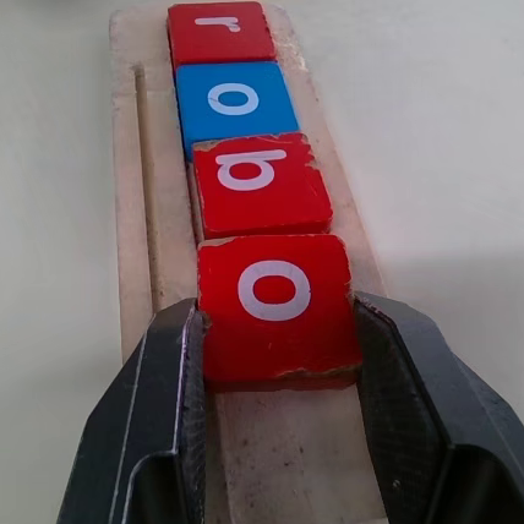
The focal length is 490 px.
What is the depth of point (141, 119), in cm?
13.7
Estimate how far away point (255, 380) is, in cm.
8.7
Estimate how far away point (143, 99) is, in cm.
14.1
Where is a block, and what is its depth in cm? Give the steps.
Pixel: (229, 101)
Endpoints: (180, 113), (284, 86)
Apparent size = sqrt((284 - 180)^2 + (113 - 86)^2) = 107 px
Actual size ≈ 3.1 cm
Distance = focal length * actual size / apparent size = 490 * 3.1 / 107 = 14.2 cm
